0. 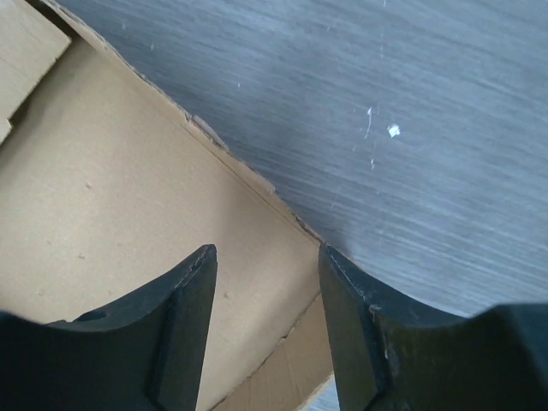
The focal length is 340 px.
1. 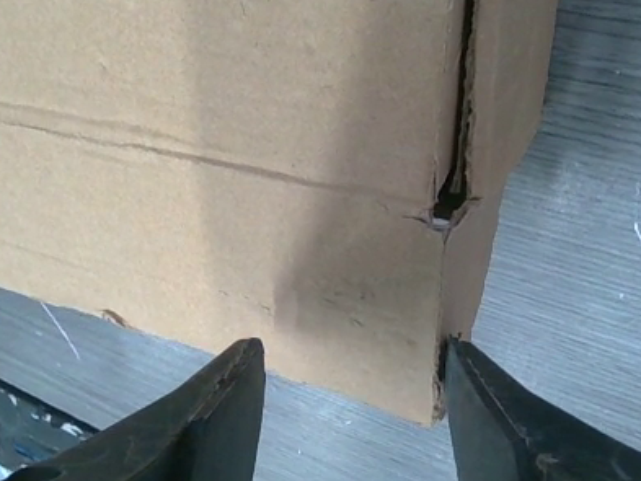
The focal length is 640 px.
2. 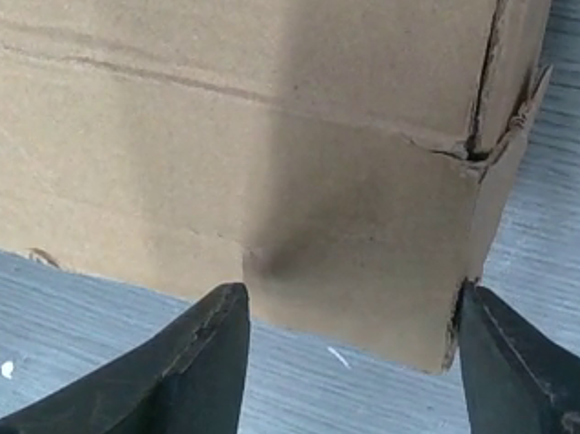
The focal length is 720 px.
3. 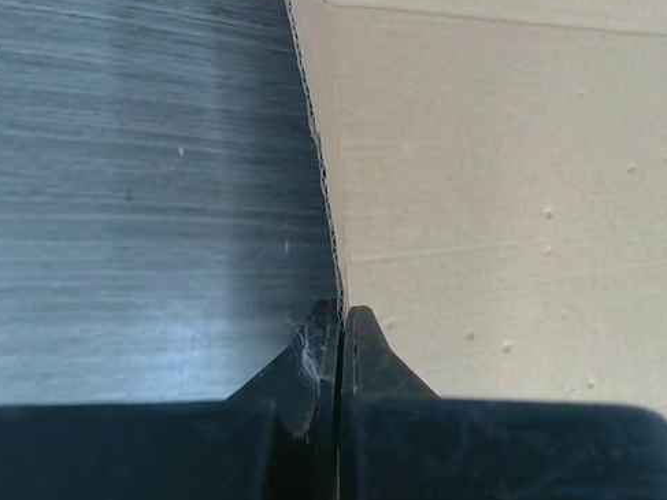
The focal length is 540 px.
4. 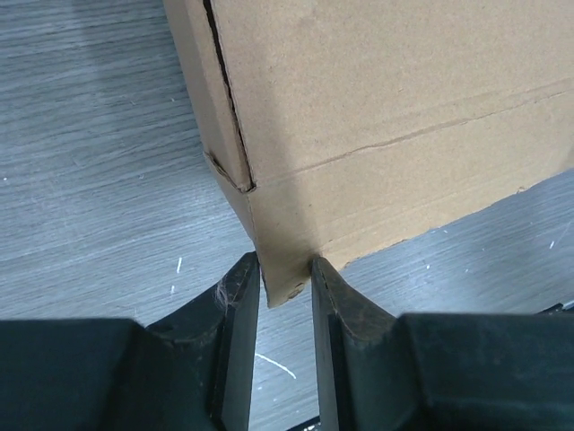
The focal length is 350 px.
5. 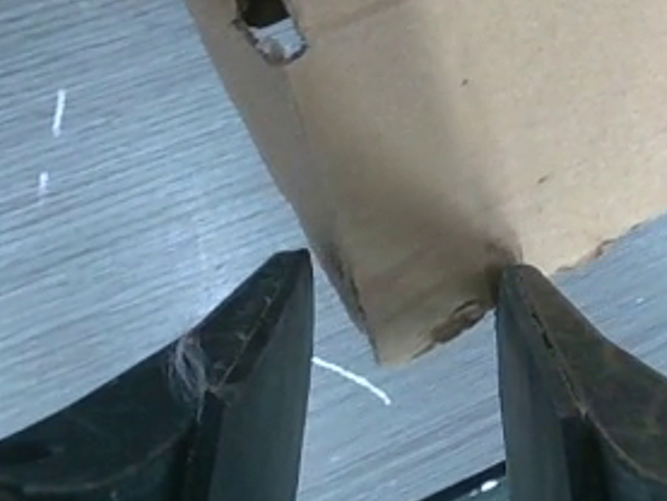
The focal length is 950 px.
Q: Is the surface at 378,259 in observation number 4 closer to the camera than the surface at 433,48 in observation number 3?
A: Nope
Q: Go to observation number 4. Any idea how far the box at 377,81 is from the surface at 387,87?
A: 5 mm
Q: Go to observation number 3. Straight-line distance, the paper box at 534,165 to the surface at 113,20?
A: 177 mm
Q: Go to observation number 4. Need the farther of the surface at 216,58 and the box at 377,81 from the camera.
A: The box at 377,81
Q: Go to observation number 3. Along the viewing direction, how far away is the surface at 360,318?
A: 132 mm
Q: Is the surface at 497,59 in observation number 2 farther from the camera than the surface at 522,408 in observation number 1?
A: Yep
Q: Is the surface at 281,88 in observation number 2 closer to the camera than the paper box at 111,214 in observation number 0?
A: Yep
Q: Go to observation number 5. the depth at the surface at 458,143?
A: 127 mm
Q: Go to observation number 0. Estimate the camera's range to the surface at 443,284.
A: 220 mm
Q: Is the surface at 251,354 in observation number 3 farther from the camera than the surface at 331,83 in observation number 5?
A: Yep
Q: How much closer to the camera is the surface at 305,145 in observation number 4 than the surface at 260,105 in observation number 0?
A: 82 mm
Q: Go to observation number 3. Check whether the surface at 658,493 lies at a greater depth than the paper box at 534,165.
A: Nope
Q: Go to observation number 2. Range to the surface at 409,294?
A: 143 mm
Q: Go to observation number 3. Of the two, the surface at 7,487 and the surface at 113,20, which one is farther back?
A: The surface at 113,20
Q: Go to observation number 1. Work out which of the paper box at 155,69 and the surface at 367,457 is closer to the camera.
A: The paper box at 155,69
